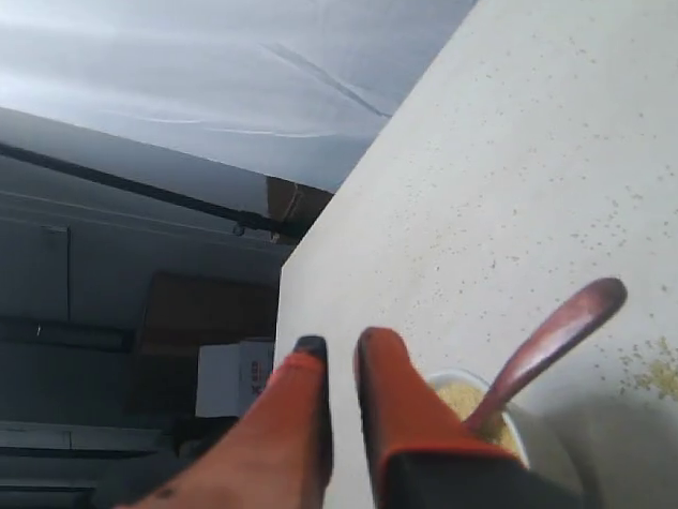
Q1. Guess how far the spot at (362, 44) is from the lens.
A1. around 61.1 centimetres

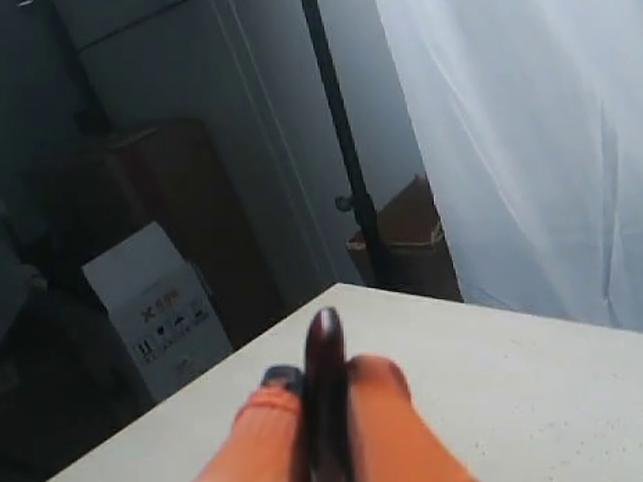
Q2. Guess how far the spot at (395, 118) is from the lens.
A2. around 111.1 centimetres

